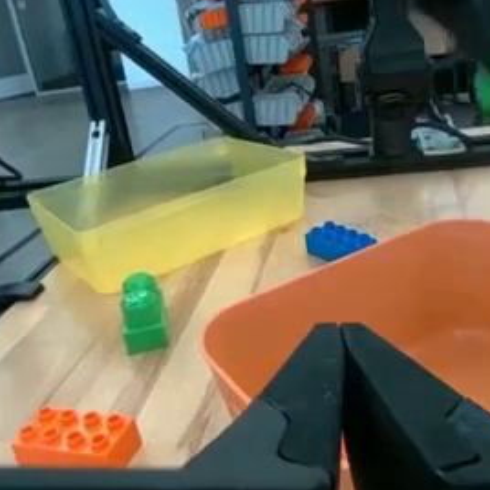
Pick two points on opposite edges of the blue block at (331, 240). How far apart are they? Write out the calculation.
True size ~ 4.9 cm
Opposite edges: (307, 251), (356, 230)
Size in pixels = sqrt((356 - 307)**2 + (251 - 230)**2) = 53 px
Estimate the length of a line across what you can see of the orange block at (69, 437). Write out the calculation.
True size ~ 6.8 cm
Opposite edges: (17, 436), (140, 440)
Size in pixels = sqrt((140 - 17)**2 + (440 - 436)**2) = 123 px
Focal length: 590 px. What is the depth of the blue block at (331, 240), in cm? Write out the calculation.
Distance from the camera = focal length * true size / size in pixels = 590 * 4.9 / 53 = 54.5 cm
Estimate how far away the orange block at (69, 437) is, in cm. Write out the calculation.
Distance from the camera = focal length * true size / size in pixels = 590 * 6.8 / 123 = 32.6 cm
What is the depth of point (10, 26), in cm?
441.3
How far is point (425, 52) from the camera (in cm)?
66.0
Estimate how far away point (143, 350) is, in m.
0.43
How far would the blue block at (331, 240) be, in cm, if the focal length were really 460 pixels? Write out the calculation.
Distance from the camera = focal length * true size / size in pixels = 460 * 4.9 / 53 = 42.5 cm
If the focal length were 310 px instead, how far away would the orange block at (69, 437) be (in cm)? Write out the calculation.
Distance from the camera = focal length * true size / size in pixels = 310 * 6.8 / 123 = 17.1 cm
